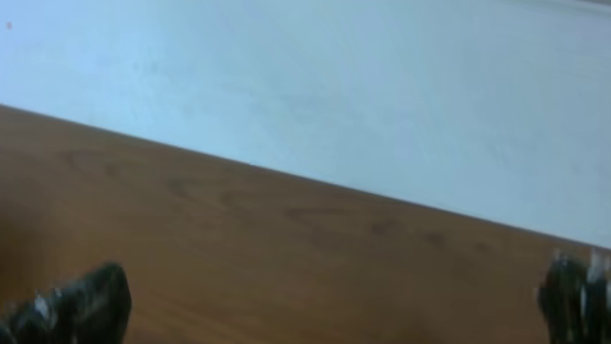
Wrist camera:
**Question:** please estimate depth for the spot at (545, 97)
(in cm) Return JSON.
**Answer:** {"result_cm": 57.2}

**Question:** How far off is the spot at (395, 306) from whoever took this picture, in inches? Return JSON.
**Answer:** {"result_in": 20.6}

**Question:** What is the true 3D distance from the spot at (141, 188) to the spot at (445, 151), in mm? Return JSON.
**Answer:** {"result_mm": 484}

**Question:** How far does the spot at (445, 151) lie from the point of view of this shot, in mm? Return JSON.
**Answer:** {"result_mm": 650}

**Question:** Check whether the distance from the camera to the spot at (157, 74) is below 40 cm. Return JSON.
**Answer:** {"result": false}

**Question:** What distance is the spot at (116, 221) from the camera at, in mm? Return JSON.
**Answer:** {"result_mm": 598}

